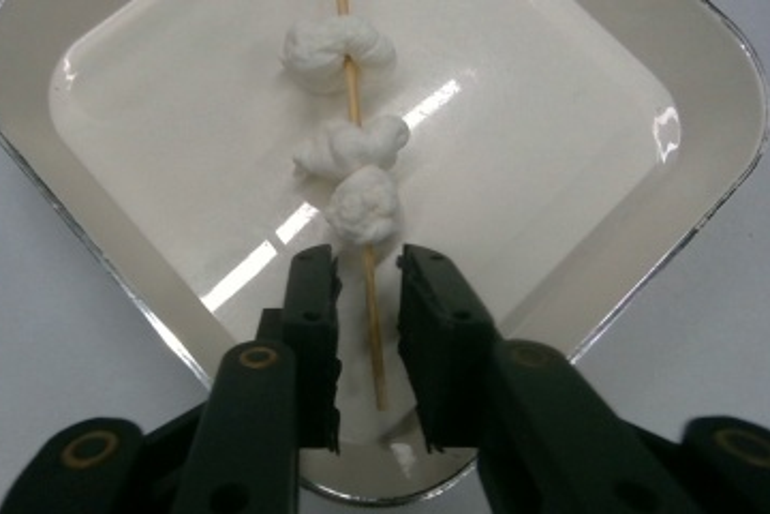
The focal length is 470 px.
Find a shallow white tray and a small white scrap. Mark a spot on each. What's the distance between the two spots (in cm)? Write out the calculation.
Shallow white tray: at (580, 106), depth ≈ 12.8 cm
Small white scrap: at (319, 41), depth ≈ 11.7 cm
Offset in the image plane ≈ 7.3 cm
Depth offset = 12.8 - 11.7 = 1.1 cm
Straight-line distance = sqrt(offset in the image plane^2 + depth offset^2) = sqrt(7.3^2 + 1.1^2) = 7.4 cm
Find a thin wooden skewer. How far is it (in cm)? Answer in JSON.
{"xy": [351, 71], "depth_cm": 12.3}
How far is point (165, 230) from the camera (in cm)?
11.8
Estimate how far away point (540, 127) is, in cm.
12.7
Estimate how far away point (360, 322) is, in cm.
11.6
